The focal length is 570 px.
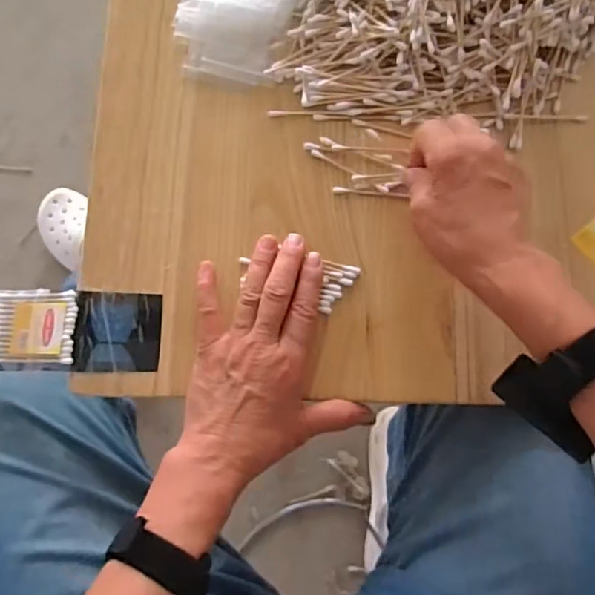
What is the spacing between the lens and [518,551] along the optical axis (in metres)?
0.413

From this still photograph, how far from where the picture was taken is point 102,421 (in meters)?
0.510

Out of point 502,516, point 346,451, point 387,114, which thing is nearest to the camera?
point 502,516

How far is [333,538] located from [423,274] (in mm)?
624

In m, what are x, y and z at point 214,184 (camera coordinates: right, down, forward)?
(-0.069, -0.094, 0.463)

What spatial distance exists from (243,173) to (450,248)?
18.9 cm

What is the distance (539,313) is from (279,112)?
0.880ft

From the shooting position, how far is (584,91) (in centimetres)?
48.1

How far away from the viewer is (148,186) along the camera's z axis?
461 mm

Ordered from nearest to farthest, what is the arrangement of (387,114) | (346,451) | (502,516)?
1. (502,516)
2. (387,114)
3. (346,451)

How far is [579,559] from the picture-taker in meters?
0.415

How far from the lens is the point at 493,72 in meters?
0.464

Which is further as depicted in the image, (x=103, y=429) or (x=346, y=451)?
(x=346, y=451)

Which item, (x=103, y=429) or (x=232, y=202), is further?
(x=103, y=429)

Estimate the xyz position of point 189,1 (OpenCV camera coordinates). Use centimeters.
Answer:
(-9.4, -25.7, 47.4)

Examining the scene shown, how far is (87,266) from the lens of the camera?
448mm

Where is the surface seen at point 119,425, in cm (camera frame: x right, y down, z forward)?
(-16.5, 11.7, 53.0)

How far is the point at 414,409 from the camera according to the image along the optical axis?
52.9 cm

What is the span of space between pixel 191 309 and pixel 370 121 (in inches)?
8.49

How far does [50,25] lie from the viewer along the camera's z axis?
3.527ft

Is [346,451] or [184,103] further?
[346,451]

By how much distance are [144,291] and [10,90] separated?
2.712 ft

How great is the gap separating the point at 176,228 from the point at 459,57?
27.1cm
